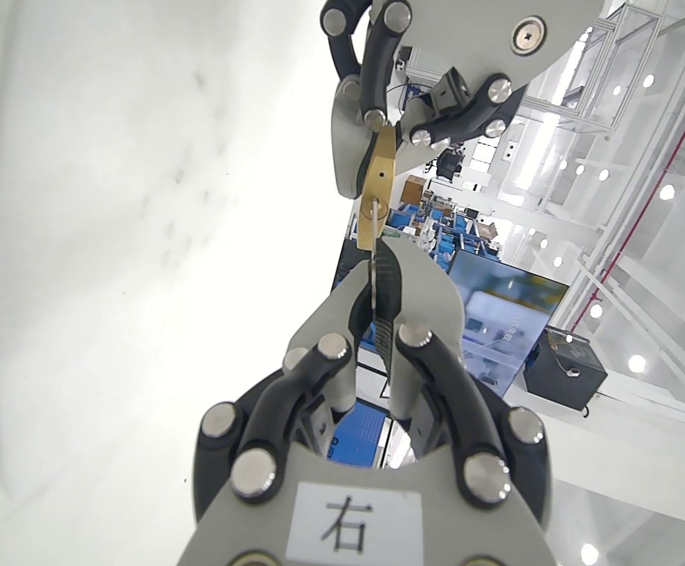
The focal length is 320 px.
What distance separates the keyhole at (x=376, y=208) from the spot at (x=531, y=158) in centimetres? 761.4 cm
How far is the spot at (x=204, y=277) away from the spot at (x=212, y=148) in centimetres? 8.8 cm
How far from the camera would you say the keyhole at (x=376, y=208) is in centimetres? 12.5 cm
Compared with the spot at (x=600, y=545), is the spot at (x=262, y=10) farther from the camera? No
